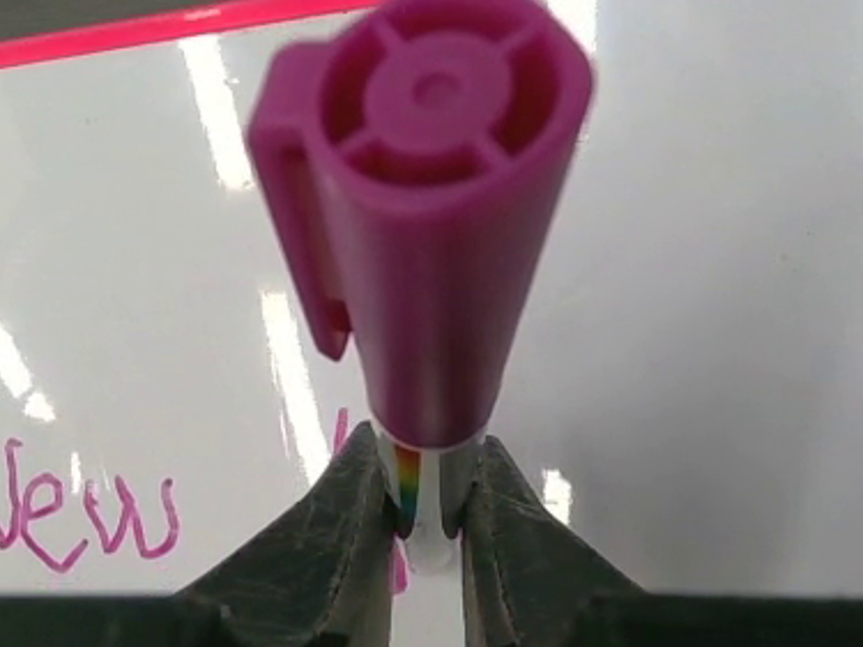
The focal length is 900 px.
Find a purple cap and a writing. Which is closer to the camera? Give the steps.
Purple cap: pixel (413, 136), depth ≈ 4.3 cm
Writing: pixel (35, 500), depth ≈ 23.0 cm
Compare the depths: 4.3 < 23.0
Answer: purple cap
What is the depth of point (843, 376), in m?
0.157
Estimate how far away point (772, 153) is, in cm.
15.5
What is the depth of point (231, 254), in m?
0.197
